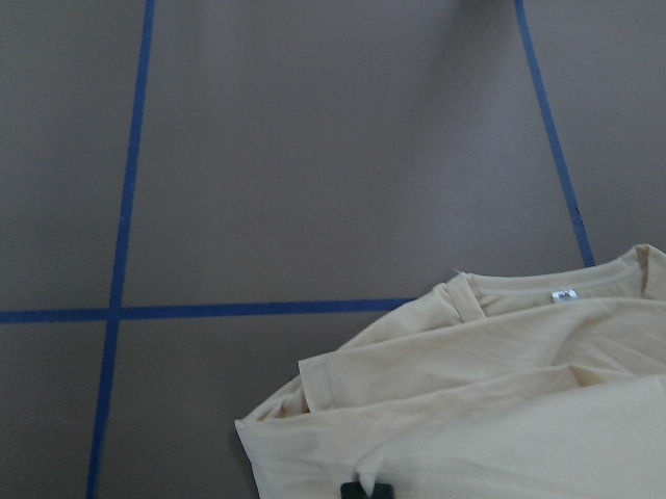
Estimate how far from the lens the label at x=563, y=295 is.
about 40.0 centimetres
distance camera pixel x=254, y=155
about 44.7 centimetres
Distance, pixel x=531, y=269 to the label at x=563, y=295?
about 3.3 centimetres
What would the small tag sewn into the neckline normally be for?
Showing the brand, size or care information.
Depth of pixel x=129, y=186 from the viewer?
about 42.9 centimetres
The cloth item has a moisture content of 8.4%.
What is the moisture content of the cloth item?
The cloth item's moisture content is 8.4%.
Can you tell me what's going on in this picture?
Cream-colored fabric, apparently a folded garment, lies on a dark gray surface marked with blue lines.
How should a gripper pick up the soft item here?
Pinch a fold and lift gently.
